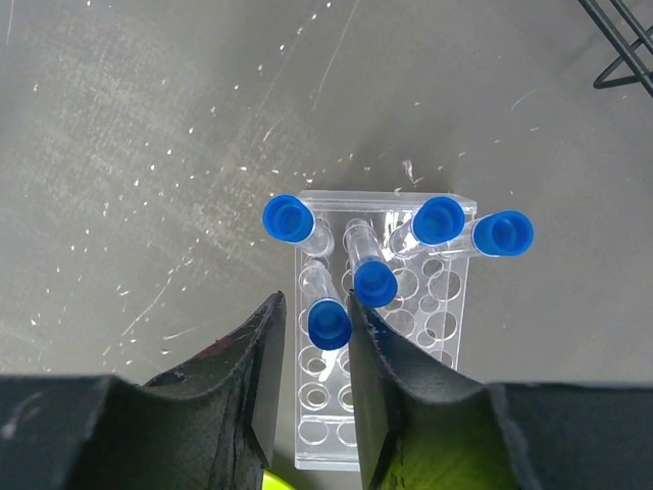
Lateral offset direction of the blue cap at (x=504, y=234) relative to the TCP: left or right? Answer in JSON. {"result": "right"}
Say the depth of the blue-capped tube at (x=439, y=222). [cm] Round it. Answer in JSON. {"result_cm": 11}
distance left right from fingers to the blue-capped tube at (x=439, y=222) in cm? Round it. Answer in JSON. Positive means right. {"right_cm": 4}
